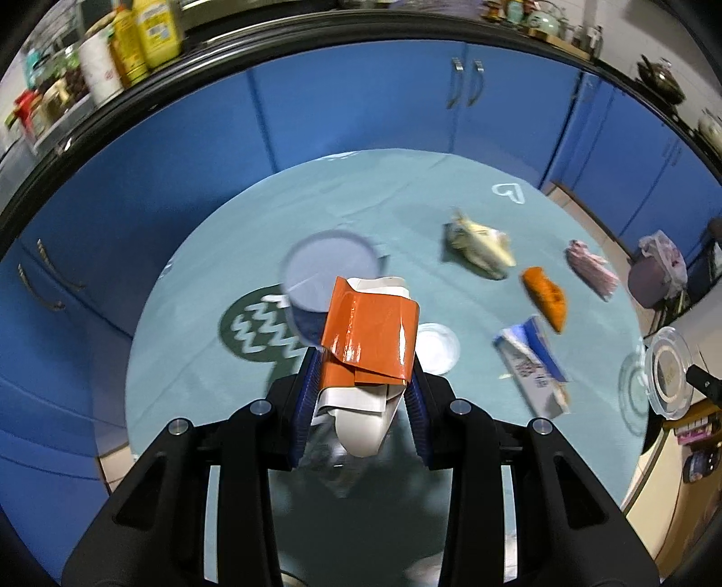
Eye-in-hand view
<question>Give the depth of pixel (563, 234) relative to the camera. A rough figure will do.</question>
<answer>27 cm</answer>
<question>Give me the range from the camera to pixel (496, 208). A rough figure will do.</question>
<answer>29 cm</answer>
<question>How much distance separates the camera from pixel (392, 94)? A rough figure will do.</question>
<answer>35 cm</answer>
<question>From where this photo was taken, how far away is pixel (415, 193)? A rough figure will do.</question>
<answer>30 cm</answer>
<question>Which would the camera see as farther away: pixel (238, 418) or pixel (193, 378)?</question>
<answer>Pixel (193, 378)</answer>
<question>From the camera, how far is pixel (375, 508)? A rough figure will do.</question>
<answer>15 cm</answer>
<question>What is the direct line distance between pixel (496, 208) and pixel (563, 234)? A rough figure will do.</question>
<answer>9 cm</answer>
